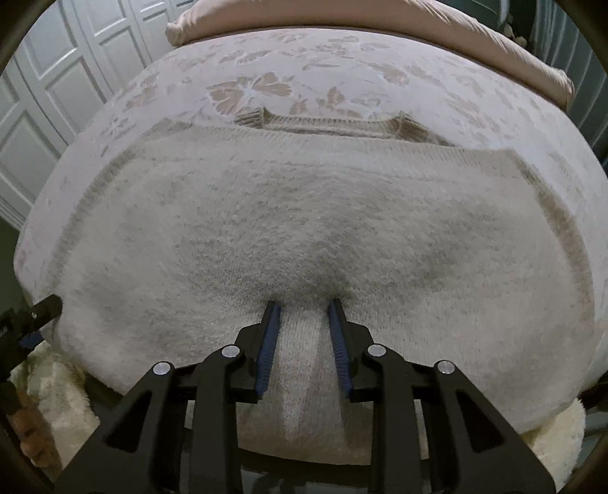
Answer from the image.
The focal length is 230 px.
[request] Find the difference in distance from the camera, pixel x=411, y=131 versus pixel x=200, y=288. Give it in cm.
[reply] 6.7 cm
[request] Camera distance of pixel x=146, y=168 in cm?
[reply] 16.1 cm
[request] Range to pixel x=453, y=328 in cm?
[reply] 9.9 cm
[request] If you measured from the camera, would pixel x=220, y=168 or pixel x=406, y=299 be closer?
[reply] Pixel x=406, y=299
[request] How much distance separates the camera from pixel x=283, y=365 in cm?
[reply] 9.9 cm
[request] how far apart pixel x=406, y=299 and pixel x=411, y=131
Give it in cm.
[reply] 16.1 cm
